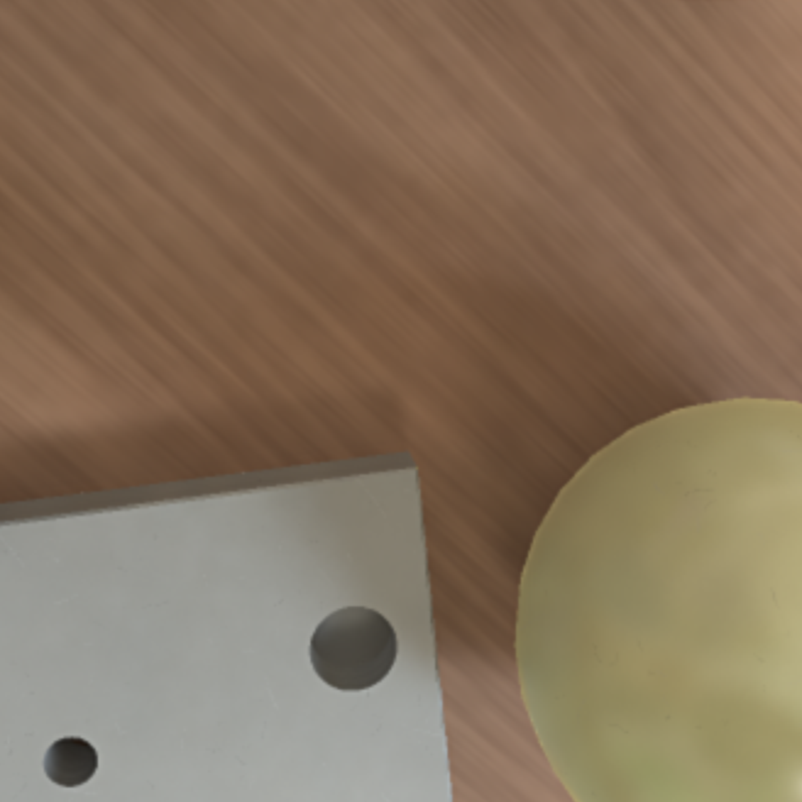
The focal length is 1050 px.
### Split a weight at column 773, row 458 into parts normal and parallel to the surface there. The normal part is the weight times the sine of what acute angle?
27 deg

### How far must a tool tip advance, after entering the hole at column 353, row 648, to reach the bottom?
1 centimetre

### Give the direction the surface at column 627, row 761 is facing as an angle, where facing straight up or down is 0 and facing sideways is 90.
50 deg

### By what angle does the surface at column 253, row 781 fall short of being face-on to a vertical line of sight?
0 deg

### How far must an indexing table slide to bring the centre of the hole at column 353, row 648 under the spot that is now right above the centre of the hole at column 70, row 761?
4 centimetres

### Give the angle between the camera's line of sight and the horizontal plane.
80 deg

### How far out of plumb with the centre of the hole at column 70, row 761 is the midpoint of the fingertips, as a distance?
5 centimetres

